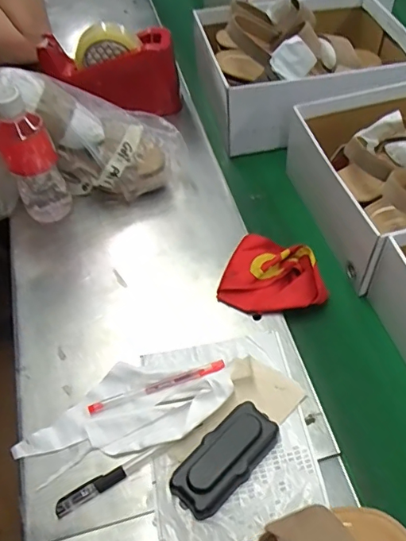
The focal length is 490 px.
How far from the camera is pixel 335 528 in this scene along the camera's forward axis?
14.32 inches

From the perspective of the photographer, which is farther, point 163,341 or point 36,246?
point 36,246

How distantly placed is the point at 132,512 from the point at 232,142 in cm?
50.3

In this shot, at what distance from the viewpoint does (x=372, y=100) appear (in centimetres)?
67.2

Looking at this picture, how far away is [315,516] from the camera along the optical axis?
368mm

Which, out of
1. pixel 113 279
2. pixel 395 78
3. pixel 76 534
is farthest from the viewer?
pixel 395 78

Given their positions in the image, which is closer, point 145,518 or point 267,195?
point 145,518

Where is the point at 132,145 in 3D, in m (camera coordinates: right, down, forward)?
(-0.089, -0.158, 0.645)

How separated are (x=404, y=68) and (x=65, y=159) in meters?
0.475

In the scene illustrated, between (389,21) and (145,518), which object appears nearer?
(145,518)

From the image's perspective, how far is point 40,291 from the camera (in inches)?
23.61

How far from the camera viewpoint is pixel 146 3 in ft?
3.443

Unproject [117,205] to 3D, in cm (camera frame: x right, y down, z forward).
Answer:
(-11.4, -8.7, 67.9)

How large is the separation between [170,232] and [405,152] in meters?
0.328

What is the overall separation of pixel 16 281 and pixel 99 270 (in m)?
0.102

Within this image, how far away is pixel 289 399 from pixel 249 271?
6.38 inches

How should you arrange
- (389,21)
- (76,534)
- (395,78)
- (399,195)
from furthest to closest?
(389,21) → (395,78) → (399,195) → (76,534)

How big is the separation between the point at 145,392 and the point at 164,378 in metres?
0.023

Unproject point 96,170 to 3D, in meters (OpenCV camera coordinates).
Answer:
(-0.136, -0.128, 0.650)

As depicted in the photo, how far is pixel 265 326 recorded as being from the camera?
54.9cm

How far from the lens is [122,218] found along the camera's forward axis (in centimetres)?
66.8

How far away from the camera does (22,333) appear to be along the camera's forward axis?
0.560 m

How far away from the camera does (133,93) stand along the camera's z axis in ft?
2.545
